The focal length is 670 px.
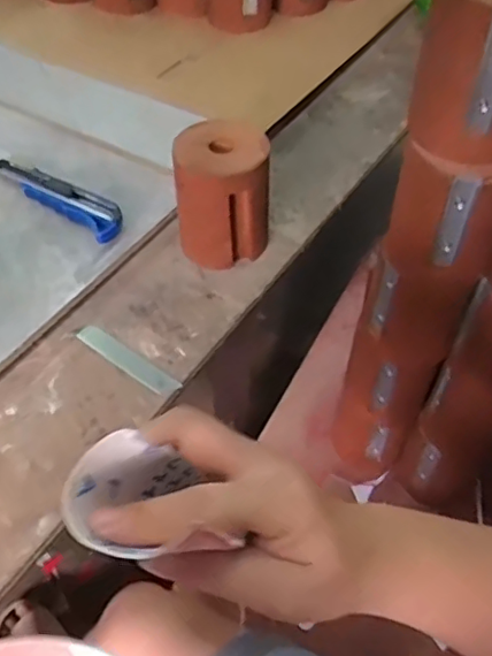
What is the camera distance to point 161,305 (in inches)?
22.00

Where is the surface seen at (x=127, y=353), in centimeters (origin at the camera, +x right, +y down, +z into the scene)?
(-9.4, 2.0, 52.4)

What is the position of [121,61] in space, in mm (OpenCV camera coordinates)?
(-146, -311, 785)

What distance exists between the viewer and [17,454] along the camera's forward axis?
468 millimetres

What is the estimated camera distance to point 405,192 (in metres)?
0.461

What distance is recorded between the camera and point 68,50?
810 mm

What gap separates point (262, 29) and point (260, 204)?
0.380 metres

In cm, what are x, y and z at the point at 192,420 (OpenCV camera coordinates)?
(-2.0, 3.5, 25.3)

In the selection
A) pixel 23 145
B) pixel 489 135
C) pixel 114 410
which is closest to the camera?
pixel 489 135

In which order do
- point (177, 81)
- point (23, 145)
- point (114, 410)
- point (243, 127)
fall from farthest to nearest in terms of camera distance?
1. point (177, 81)
2. point (23, 145)
3. point (243, 127)
4. point (114, 410)

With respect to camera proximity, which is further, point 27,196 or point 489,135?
point 27,196

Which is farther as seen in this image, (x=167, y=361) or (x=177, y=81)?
(x=177, y=81)

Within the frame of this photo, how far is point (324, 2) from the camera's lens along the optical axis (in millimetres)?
885

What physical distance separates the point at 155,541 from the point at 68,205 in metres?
0.431

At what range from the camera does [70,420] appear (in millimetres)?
483

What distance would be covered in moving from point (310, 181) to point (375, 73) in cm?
22.3

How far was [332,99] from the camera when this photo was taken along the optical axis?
30.19 inches

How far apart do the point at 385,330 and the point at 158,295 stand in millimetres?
193

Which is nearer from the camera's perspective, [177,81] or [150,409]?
[150,409]

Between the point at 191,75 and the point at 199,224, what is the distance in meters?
0.281

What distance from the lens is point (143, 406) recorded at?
491mm

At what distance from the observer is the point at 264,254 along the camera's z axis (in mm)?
588

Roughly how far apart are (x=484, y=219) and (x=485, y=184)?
0.028m
